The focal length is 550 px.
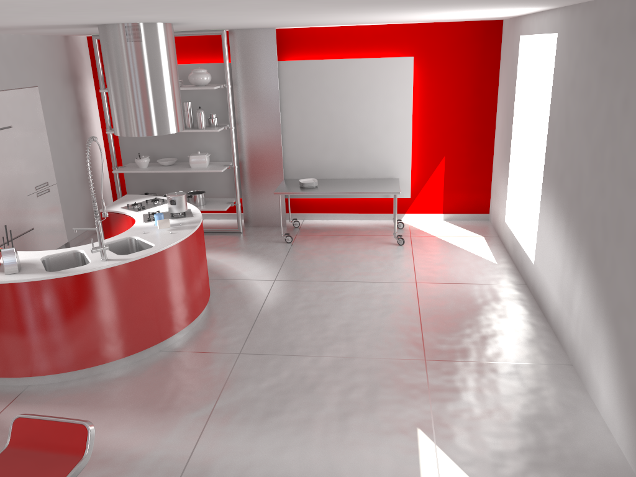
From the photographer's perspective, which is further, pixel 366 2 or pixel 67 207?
pixel 67 207

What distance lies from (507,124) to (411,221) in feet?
6.20

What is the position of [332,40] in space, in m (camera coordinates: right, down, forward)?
(0.19, -2.57, 7.13)

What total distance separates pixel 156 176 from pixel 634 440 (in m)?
6.45

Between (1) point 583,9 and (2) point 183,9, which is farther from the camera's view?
(1) point 583,9

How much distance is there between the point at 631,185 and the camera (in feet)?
10.5

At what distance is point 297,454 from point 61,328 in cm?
200

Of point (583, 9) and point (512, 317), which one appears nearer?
point (583, 9)

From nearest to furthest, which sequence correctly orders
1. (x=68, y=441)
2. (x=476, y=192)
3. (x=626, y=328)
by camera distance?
1. (x=68, y=441)
2. (x=626, y=328)
3. (x=476, y=192)

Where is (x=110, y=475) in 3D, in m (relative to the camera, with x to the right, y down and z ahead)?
(-1.23, 1.41, 3.27)

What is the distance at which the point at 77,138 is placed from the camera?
7311 mm

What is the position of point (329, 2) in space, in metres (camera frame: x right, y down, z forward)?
(0.07, -1.38, 3.24)

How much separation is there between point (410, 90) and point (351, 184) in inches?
54.7

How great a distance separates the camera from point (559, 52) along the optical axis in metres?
4.59

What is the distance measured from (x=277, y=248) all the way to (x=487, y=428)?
3834mm

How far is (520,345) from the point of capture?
4.50 meters

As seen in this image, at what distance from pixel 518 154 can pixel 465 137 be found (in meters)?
1.11

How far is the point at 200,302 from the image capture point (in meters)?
5.02

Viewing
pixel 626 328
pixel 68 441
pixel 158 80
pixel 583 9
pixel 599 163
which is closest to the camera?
pixel 68 441

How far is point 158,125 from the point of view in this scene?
4.95m

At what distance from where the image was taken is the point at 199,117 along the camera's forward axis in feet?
22.5

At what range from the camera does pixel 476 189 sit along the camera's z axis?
7.55 m

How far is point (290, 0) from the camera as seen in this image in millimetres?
3013
